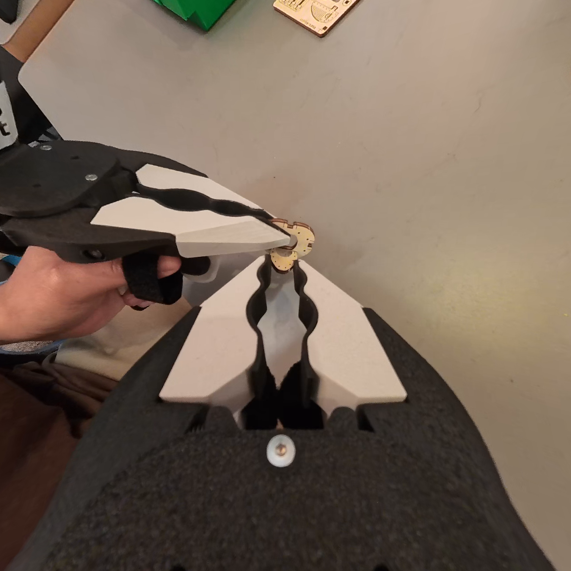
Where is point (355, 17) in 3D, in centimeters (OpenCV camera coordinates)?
(7.6, -28.9, 25.8)

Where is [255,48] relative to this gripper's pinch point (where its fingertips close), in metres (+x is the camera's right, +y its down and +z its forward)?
(-0.036, -0.272, 0.137)

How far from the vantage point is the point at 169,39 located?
33.7cm

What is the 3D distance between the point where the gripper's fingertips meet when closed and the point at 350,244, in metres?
0.09

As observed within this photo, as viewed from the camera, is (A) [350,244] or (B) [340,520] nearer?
(B) [340,520]

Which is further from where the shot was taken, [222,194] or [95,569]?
[222,194]

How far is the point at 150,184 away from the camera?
0.467 feet

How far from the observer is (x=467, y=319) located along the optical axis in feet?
0.60

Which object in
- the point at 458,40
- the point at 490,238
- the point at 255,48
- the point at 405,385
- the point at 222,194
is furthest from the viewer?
the point at 255,48

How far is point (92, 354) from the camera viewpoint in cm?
31.5

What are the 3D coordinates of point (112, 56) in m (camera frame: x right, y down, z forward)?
(-0.265, -0.349, 0.366)

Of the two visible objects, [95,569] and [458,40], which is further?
[458,40]

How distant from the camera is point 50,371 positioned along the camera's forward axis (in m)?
0.30

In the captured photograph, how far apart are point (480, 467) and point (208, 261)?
147mm

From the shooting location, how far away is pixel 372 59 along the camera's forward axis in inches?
9.58

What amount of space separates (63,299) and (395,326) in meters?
0.23

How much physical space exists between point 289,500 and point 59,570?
0.118 feet

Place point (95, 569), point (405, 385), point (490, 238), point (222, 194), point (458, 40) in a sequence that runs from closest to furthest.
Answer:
point (95, 569) < point (405, 385) < point (222, 194) < point (490, 238) < point (458, 40)

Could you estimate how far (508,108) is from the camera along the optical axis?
0.656ft

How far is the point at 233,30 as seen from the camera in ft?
1.00

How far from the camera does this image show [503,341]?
6.85 inches

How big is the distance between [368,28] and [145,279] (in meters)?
0.33

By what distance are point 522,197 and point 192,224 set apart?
0.800ft

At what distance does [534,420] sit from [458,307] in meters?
0.09

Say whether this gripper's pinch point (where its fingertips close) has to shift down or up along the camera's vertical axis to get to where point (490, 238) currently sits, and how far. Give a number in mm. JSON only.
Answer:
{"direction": "up", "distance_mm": 22}

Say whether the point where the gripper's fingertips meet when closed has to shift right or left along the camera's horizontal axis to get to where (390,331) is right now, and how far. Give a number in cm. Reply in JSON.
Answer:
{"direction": "right", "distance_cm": 3.7}

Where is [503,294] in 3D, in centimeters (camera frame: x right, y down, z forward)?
(16.3, 0.7, 17.9)
